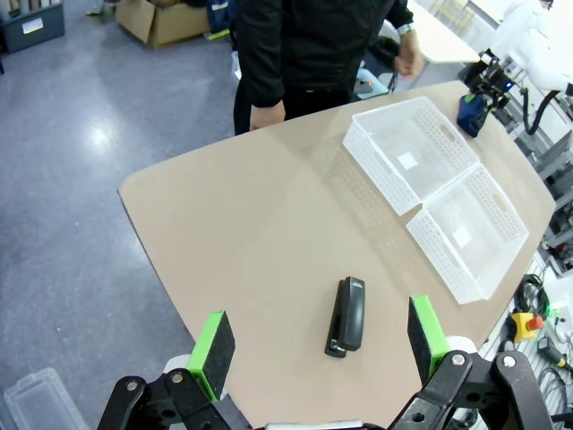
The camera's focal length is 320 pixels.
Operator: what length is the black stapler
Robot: Approx. 0.121 m.
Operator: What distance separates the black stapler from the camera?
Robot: Approx. 0.427 m.
